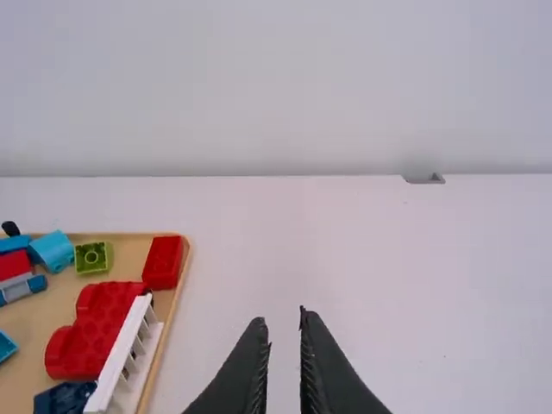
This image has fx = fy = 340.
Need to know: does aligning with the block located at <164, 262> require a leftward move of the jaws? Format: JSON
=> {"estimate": true}
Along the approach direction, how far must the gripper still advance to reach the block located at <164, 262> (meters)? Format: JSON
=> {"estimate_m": 0.223}
